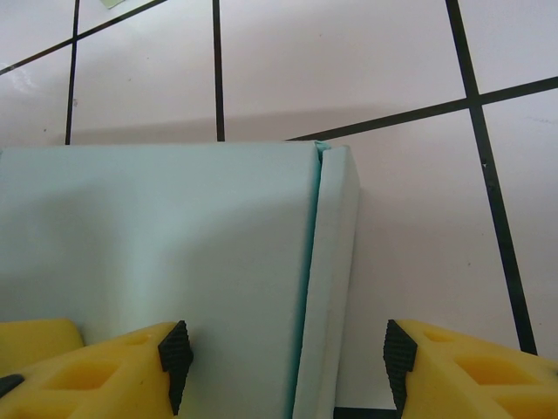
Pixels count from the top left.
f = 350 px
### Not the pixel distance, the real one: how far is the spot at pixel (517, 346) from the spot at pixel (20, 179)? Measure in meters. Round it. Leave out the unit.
0.18

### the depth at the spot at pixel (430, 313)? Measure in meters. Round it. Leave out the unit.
0.11

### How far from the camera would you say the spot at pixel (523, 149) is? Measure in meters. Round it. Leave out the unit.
0.11

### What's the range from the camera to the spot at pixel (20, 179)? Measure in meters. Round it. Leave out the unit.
0.14

